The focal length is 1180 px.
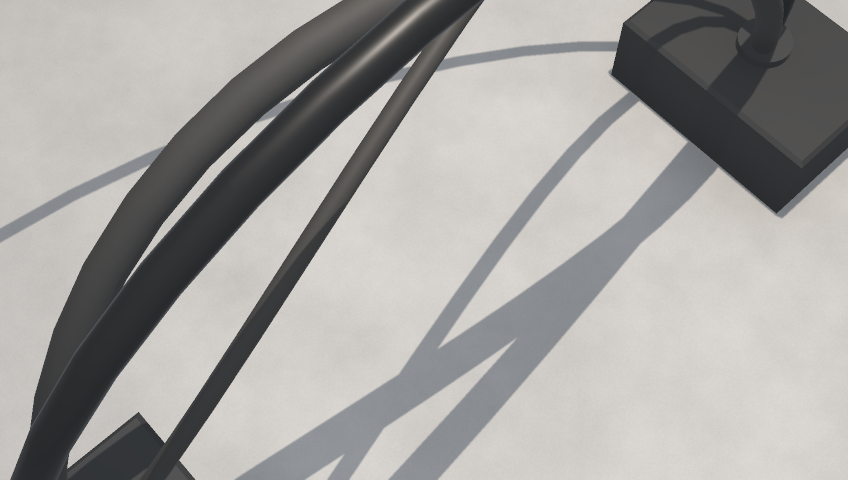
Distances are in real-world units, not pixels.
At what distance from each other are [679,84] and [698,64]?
1.4 centimetres

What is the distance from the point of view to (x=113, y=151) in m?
0.592

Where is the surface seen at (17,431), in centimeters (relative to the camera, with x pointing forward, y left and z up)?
(52.8, 18.2, -8.6)

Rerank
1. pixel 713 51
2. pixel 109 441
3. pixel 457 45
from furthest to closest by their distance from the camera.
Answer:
pixel 457 45, pixel 713 51, pixel 109 441

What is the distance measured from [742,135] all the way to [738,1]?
0.228 ft

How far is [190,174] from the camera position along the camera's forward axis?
0.966 feet

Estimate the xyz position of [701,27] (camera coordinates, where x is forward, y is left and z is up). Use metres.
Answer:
(0.565, -0.133, 0.102)

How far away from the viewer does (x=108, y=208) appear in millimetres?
578

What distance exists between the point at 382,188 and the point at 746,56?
0.184 m

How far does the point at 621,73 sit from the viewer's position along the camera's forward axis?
1.967 feet

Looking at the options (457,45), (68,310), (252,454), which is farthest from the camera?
(457,45)

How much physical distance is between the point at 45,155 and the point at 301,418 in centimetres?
19.2

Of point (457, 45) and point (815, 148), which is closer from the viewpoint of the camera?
point (815, 148)

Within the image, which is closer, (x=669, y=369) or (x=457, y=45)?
(x=669, y=369)

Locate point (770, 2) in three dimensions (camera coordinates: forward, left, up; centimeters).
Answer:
(46.3, -13.6, 9.3)

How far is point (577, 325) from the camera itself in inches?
21.59

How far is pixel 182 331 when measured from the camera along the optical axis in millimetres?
549

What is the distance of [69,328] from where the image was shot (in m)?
0.313

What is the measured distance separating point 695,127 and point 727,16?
0.055 m

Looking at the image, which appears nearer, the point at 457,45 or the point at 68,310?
the point at 68,310

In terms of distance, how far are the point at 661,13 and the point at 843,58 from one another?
0.287 feet

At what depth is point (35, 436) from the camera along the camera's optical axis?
0.261 meters

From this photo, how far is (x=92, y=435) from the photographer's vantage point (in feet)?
1.728
